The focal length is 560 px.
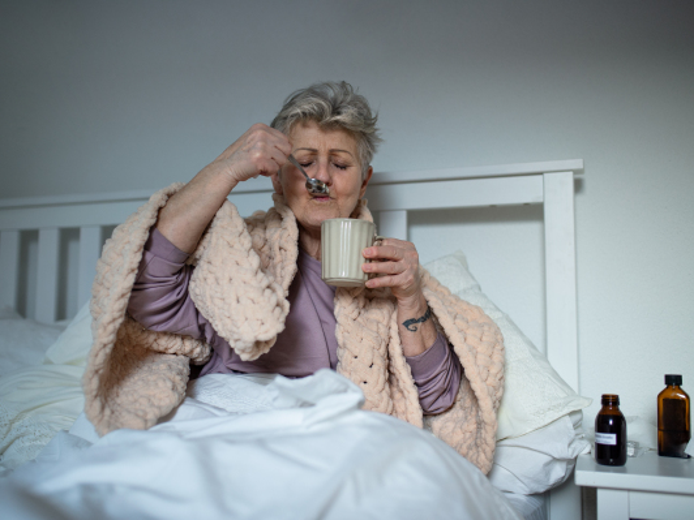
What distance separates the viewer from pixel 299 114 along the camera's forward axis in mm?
1102

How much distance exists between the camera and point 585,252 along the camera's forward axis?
4.66 feet

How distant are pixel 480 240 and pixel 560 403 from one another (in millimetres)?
551

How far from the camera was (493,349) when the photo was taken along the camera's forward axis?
1.07 m

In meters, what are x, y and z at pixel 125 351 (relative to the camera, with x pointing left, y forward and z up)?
(0.38, 0.96, -0.16)

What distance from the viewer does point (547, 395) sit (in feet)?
3.55

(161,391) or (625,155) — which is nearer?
(161,391)

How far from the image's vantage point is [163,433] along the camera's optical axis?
57 cm

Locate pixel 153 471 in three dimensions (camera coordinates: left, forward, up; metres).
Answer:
(0.18, 0.52, -0.20)

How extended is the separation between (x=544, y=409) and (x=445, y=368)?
200 mm

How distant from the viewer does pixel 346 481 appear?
53 centimetres

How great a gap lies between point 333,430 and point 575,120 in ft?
3.88

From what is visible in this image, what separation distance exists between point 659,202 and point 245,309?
108cm

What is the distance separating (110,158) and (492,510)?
1.60 m

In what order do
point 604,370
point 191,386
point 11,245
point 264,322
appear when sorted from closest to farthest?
point 264,322 < point 191,386 < point 604,370 < point 11,245

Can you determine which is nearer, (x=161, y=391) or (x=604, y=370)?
(x=161, y=391)

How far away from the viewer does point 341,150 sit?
112 centimetres

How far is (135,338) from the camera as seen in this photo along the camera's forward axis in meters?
0.96

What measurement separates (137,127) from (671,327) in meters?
1.62

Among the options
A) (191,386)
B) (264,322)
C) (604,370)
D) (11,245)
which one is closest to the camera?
(264,322)

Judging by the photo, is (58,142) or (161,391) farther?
(58,142)

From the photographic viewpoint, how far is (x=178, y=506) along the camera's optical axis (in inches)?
19.2

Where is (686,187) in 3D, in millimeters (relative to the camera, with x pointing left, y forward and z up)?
(-818, 1368, 176)
